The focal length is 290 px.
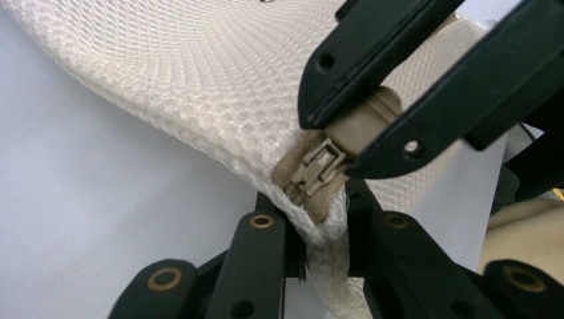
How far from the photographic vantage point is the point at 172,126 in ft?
0.25

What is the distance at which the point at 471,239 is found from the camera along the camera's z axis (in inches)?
6.06

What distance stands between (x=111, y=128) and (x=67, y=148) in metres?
0.02

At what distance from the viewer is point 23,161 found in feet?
0.33

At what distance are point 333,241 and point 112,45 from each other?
0.10 metres

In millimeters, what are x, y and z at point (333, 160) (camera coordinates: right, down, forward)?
(10, 0, 57)

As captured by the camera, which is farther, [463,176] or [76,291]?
[463,176]

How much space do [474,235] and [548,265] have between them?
8.4 cm

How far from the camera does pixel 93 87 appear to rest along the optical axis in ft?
0.30

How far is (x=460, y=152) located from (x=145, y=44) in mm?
188

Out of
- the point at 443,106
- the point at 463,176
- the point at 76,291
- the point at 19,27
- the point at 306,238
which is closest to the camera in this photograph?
the point at 443,106

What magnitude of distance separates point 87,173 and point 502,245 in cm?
24.9

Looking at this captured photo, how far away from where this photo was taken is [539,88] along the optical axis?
0.05 meters

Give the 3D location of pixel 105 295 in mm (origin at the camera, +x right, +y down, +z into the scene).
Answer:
(-55, 43, 90)

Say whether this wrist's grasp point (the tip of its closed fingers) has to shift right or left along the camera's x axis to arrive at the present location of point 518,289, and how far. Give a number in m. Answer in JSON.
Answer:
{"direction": "right", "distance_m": 0.027}

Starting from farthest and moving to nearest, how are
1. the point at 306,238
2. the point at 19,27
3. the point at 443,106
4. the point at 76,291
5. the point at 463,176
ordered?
1. the point at 463,176
2. the point at 19,27
3. the point at 76,291
4. the point at 306,238
5. the point at 443,106

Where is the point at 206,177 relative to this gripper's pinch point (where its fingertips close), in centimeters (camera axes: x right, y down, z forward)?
(-4.1, 0.0, 0.6)

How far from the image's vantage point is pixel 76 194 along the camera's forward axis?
0.331 feet

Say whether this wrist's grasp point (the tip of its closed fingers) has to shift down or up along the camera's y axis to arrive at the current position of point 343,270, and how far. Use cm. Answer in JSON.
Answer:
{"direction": "down", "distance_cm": 2.1}

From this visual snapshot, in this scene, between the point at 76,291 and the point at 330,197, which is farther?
the point at 76,291

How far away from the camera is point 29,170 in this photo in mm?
100

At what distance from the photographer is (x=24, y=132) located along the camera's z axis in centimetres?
10.6

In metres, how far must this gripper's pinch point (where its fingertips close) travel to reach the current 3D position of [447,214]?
0.09

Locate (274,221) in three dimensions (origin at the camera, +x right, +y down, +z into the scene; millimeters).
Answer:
(-2, 13, 60)

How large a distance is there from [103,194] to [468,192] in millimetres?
188

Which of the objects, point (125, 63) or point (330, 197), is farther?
point (125, 63)

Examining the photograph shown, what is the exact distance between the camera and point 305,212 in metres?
0.06
